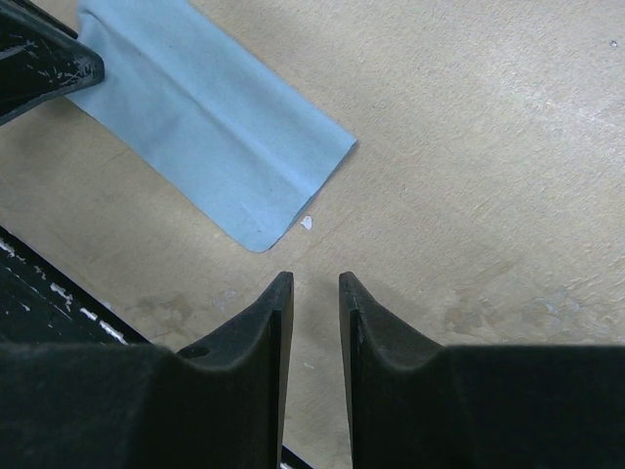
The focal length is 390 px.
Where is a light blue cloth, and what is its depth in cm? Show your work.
Position in the image: (205, 112)
Opposite edges: (146, 161), (240, 46)
Size in the image = √((240 − 146)² + (161 − 46)²) = 149 px
Actual size ≈ 6.8 cm
Distance from the camera = focal length × actual size ÷ size in the image = 390 × 6.8 ÷ 149 = 17.8 cm
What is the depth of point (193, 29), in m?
0.169
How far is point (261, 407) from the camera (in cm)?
7.0
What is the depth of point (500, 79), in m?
0.153
